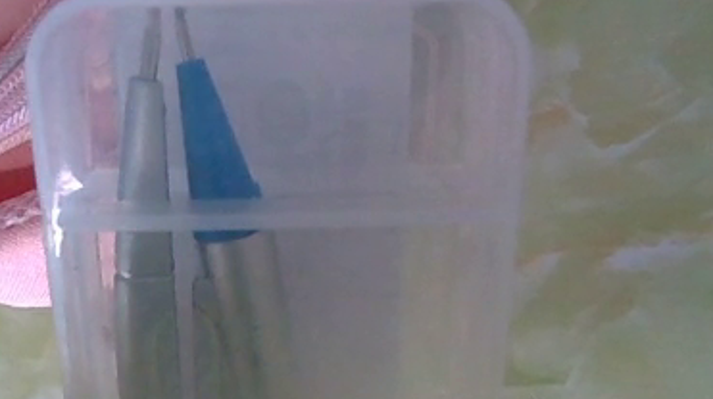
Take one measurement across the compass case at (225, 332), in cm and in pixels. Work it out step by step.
Actual span ≈ 4.3 cm
Edge pixels: (58, 332), (506, 332)
Span in pixels = 506 − 58 = 448 px
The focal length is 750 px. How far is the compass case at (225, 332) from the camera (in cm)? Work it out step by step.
Distance from the camera = focal length × actual span ÷ span in pixels = 750 × 4.3 ÷ 448 = 7.2 cm
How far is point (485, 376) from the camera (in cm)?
7.2
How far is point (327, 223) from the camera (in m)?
0.070
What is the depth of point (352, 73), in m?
0.071
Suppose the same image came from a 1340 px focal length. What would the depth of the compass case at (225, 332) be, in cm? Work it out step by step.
Distance from the camera = focal length × actual span ÷ span in pixels = 1340 × 4.3 ÷ 448 = 12.9 cm
